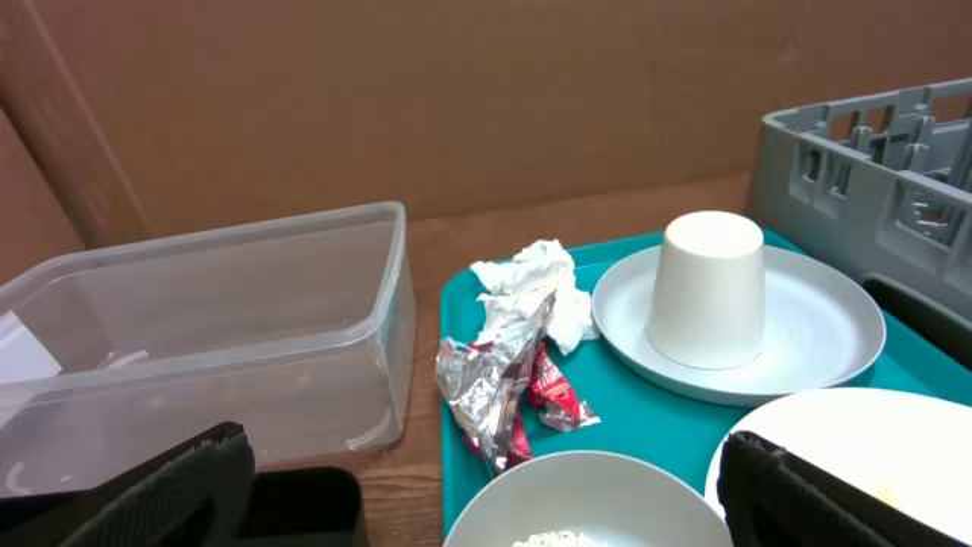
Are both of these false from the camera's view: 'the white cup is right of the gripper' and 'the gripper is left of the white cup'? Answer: no
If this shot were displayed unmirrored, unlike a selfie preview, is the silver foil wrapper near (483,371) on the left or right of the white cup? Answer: left
